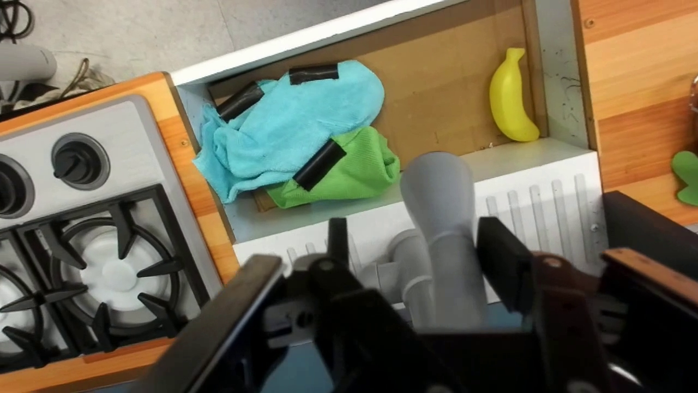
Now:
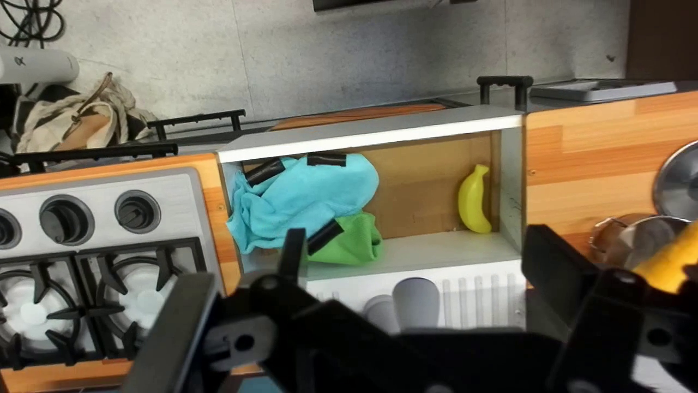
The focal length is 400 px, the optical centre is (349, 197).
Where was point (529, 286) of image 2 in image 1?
[606, 189]
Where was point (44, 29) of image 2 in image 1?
[13, 25]
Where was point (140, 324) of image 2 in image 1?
[113, 306]
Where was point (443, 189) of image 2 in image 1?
[469, 93]
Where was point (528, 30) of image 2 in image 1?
out of view
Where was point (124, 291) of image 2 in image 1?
[82, 266]
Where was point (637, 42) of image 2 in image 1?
out of view
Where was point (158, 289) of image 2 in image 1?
[121, 257]
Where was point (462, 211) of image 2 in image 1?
[497, 116]
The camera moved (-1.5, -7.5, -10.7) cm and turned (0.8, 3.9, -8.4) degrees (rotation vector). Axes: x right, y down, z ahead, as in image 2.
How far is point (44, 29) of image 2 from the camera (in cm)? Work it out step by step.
Match in image 1: (13, 25)
Lens distortion: small
Corrected for the turn = (13, 25) rotated by (-0.8, -3.9, 8.4) degrees = (-3, -30)
Disparity in y = -30 - 29 = -59 px
Pixels from centre = -30 - 197 = -227 px
Depth = (focal length * move down - pixels from centre * move ahead) / disparity = (400 * (-7.5) - (-227) * (-10.7)) / (-59) = (-3000 - 2428.9) / (-59) = -5428.9 / (-59) = 92.0 cm
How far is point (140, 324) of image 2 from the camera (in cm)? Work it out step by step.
Match in image 1: (113, 306)
Lens distortion: small
Corrected for the turn = (113, 306) rotated by (-0.8, -3.9, 8.4) degrees = (59, 278)
Disparity in x = 59 - 140 = -81 px
Pixels from centre = 59 - 349 = -290 px
Depth = (focal length * move right - pixels from centre * move ahead) / disparity = (400 * (-1.5) - (-290) * (-10.7)) / (-81) = (-600 - 3103) / (-81) = -3703 / (-81) = 45.7 cm
